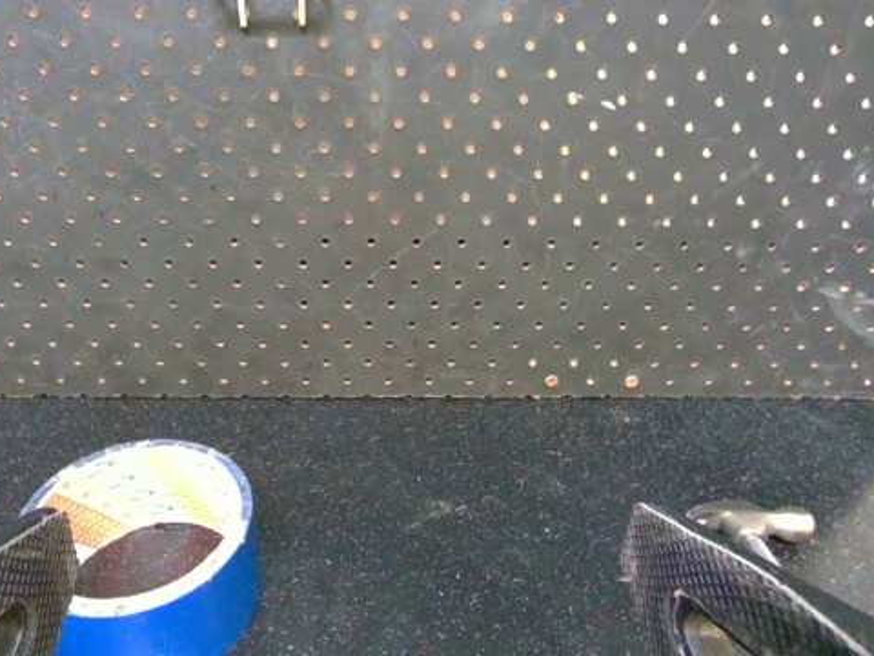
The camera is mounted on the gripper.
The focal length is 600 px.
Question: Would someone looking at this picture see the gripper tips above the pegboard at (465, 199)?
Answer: No.

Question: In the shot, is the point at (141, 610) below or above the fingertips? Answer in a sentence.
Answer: In the shot, the point at (141, 610) is below the fingertips.

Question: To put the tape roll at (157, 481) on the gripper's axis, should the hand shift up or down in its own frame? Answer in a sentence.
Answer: Go down.

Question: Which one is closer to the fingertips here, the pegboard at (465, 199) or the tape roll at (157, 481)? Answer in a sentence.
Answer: The tape roll is the closer one.

